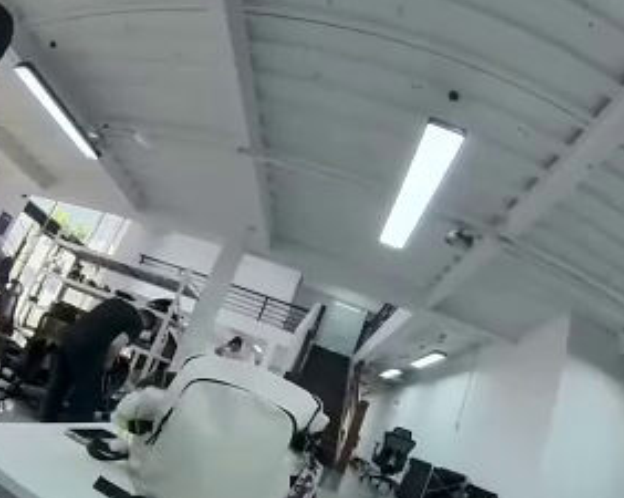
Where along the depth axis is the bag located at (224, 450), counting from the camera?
I'd say 0.49 m.
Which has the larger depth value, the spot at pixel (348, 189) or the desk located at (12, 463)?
The spot at pixel (348, 189) is further away.
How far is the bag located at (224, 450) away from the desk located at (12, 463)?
I'd say 0.37 m.
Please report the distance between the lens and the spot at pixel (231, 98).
Somewhere near 2.25 m.
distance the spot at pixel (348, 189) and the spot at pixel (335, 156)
Best guess: 0.38 m.
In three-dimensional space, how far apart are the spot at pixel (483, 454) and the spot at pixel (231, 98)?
That's roughly 4.22 m.
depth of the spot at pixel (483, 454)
3.12 m from the camera.
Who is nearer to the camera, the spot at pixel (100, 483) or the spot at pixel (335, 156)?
The spot at pixel (100, 483) is in front.
